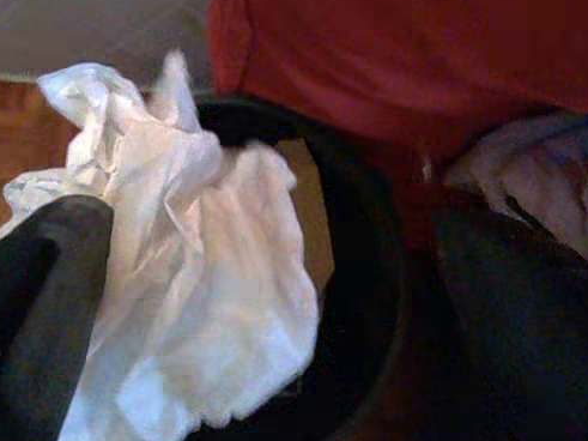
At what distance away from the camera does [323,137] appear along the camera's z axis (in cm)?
38.6

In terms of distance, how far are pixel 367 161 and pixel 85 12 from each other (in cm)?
33.3

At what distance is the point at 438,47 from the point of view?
22.4 cm

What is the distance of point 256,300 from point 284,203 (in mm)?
35

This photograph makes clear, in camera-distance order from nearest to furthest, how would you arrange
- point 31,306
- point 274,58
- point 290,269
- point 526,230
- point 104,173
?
point 31,306, point 526,230, point 104,173, point 290,269, point 274,58

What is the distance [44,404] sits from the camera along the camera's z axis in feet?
0.229

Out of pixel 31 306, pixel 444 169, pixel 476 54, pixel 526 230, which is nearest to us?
pixel 31 306

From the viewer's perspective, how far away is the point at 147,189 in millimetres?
106

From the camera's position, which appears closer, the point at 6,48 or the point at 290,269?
the point at 290,269

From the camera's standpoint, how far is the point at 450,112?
1.076 ft

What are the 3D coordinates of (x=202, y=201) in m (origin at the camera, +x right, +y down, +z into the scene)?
(-0.023, -0.005, 0.117)

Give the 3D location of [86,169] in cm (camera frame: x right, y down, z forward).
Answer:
(-4.9, -1.2, 10.8)

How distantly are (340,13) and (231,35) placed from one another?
4.31 inches

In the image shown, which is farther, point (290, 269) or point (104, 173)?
point (290, 269)

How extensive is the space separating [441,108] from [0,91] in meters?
0.599

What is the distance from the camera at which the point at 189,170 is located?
0.115 meters

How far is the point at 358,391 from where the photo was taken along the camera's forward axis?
37.0cm

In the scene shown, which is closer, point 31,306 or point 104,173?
point 31,306

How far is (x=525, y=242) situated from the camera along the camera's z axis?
0.268 ft

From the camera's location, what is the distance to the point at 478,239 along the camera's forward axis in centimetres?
8.9

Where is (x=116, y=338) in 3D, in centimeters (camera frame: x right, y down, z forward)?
(-3.7, 2.4, 9.8)

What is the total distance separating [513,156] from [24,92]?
2.007 ft

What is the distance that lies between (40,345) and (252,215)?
0.068 meters
